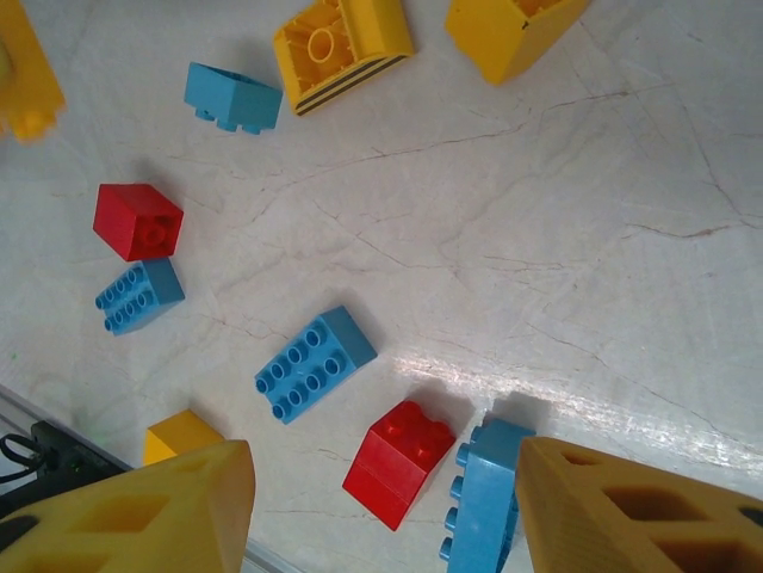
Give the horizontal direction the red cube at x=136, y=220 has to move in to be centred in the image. Right
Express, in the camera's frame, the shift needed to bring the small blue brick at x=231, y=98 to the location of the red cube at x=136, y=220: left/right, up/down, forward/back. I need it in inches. Left: 2.8 inches, then down: 1.8 inches, then forward: 2.2 inches
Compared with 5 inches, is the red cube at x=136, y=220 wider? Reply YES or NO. NO
